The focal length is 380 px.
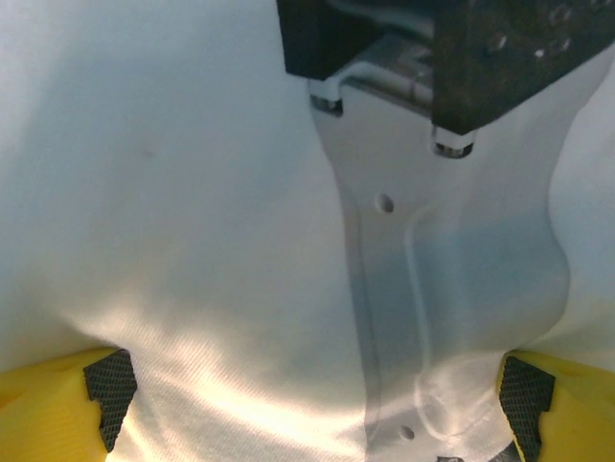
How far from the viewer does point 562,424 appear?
0.231ft

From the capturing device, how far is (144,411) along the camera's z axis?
9.9cm

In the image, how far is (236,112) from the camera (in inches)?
2.98

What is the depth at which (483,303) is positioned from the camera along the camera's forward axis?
82mm

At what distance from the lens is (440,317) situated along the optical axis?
0.276 feet

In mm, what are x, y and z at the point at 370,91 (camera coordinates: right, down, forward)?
(12, -26, 70)

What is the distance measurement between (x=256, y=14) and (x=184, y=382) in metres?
0.083

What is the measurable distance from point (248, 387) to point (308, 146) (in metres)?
0.059

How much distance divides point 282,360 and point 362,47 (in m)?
0.069

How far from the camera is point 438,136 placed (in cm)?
7.0

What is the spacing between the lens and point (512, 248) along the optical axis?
0.080 m

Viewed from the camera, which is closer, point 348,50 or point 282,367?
point 348,50

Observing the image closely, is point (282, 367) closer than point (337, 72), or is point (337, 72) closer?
point (337, 72)

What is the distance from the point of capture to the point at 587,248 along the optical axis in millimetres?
78

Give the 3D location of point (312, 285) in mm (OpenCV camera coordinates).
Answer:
(1, 12, 85)

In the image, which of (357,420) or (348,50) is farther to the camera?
(357,420)

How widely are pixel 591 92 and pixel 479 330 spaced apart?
0.052 meters
